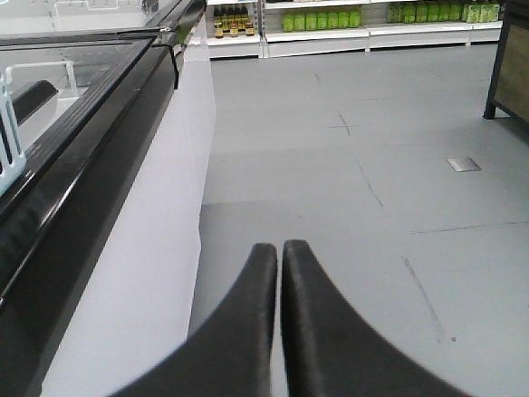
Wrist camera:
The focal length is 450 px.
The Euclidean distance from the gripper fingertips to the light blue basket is 311 mm.
